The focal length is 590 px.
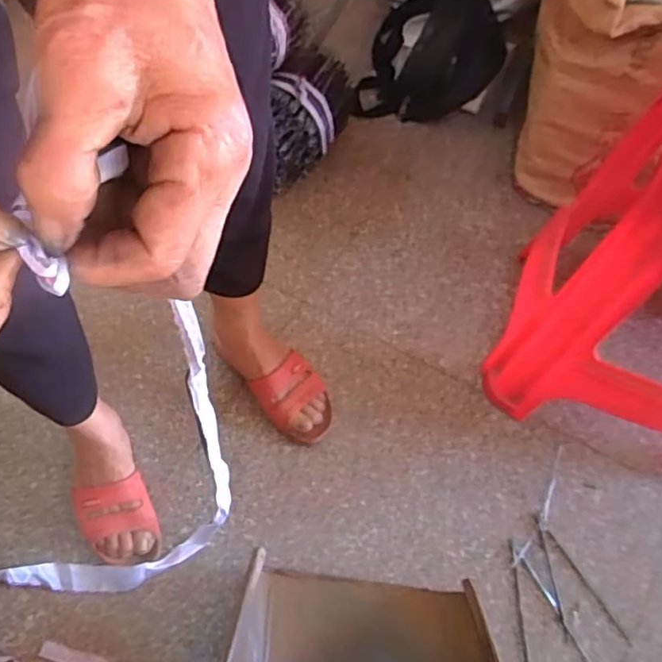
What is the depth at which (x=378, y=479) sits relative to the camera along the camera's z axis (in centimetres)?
85.3

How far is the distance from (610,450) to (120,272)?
0.901 m

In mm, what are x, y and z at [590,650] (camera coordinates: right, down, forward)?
(326, 413, 774)

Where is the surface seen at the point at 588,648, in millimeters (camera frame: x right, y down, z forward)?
(324, 411, 774)

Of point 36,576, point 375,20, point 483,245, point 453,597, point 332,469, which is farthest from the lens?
point 375,20

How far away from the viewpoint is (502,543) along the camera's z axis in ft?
2.712

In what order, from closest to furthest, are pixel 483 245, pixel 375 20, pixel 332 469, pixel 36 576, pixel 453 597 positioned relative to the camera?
1. pixel 36 576
2. pixel 453 597
3. pixel 332 469
4. pixel 483 245
5. pixel 375 20

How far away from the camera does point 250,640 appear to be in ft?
2.159

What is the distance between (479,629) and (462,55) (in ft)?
3.198

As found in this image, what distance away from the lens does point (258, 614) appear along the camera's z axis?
0.684 m

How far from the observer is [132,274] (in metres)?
0.198

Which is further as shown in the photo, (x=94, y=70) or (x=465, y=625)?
(x=465, y=625)

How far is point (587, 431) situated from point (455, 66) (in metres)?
0.692

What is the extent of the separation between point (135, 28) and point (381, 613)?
2.410 ft

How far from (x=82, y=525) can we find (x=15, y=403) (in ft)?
0.811

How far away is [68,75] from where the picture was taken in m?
0.170

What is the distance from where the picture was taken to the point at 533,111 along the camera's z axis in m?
1.150

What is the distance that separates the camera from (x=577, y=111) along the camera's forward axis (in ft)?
3.515

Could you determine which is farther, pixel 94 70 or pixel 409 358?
pixel 409 358

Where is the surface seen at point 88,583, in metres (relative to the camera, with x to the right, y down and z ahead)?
(-0.312, 0.327, 0.686)

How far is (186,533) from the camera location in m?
0.764

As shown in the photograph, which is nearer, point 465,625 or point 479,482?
point 465,625

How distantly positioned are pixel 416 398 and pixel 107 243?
78.7 centimetres
